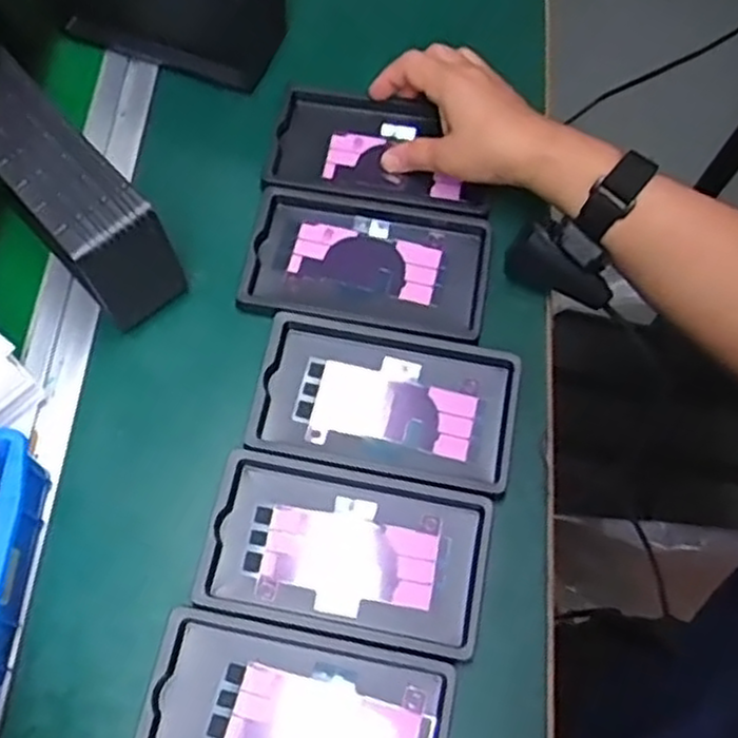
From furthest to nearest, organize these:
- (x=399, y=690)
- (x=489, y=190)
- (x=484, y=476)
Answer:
(x=489, y=190) > (x=484, y=476) > (x=399, y=690)

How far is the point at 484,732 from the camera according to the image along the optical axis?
0.432 m

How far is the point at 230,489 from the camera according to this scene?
1.501ft

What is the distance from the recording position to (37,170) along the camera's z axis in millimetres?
446

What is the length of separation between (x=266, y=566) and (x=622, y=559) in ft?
1.947

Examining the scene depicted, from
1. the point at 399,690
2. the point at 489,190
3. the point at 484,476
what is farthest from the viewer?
the point at 489,190

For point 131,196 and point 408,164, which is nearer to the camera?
point 131,196

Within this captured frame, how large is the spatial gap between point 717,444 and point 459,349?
0.577m

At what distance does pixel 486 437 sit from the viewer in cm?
48.5

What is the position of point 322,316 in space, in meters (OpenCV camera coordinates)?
(-0.030, -0.034, 0.504)

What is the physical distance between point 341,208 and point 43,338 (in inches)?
8.45

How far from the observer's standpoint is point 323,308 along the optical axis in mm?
506

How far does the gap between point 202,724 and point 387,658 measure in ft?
0.343

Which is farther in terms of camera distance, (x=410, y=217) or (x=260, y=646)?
(x=410, y=217)

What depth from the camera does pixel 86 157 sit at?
0.447m

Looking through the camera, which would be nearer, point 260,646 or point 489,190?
point 260,646

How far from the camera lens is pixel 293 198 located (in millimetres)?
544

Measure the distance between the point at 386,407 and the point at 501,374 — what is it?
0.247 ft

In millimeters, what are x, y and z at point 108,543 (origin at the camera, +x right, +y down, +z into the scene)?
(-155, 104, 467)

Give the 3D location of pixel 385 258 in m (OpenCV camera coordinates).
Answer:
(0.011, -0.075, 0.535)

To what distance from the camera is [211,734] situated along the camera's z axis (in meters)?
0.419

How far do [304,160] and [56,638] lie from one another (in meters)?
0.351

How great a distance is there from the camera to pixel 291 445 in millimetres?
472
